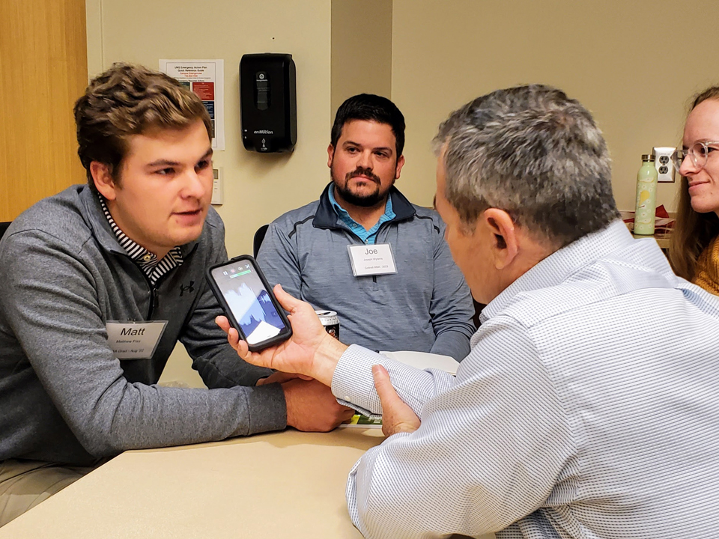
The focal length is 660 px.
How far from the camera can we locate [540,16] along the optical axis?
10.7ft

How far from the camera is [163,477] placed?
44.8 inches

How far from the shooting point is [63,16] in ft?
10.1

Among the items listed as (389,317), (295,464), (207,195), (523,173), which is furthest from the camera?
(389,317)

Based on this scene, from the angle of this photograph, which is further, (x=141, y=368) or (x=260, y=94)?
(x=260, y=94)

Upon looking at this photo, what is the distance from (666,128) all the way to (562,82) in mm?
552

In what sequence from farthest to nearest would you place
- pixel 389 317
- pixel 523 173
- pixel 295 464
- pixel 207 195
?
pixel 389 317 → pixel 207 195 → pixel 295 464 → pixel 523 173

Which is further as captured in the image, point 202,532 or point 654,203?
point 654,203

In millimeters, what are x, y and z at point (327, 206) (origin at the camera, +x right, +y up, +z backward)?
(-122, 243, -2591)

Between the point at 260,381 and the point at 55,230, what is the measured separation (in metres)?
0.51

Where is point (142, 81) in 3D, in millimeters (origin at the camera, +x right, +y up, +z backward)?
(-458, 397, -1435)

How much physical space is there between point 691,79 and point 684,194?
1603mm

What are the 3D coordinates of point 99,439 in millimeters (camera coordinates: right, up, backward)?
(-468, -307, -1226)

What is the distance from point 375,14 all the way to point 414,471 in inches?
110

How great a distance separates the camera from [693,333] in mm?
821

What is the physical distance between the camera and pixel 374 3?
3225mm

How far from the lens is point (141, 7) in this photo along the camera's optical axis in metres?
3.03

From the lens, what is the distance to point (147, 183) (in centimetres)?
144

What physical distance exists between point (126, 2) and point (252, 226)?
1148 millimetres

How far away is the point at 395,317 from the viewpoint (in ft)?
8.16

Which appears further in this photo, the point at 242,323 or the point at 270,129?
the point at 270,129

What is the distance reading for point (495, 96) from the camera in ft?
3.18

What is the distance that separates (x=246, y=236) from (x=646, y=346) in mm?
2465
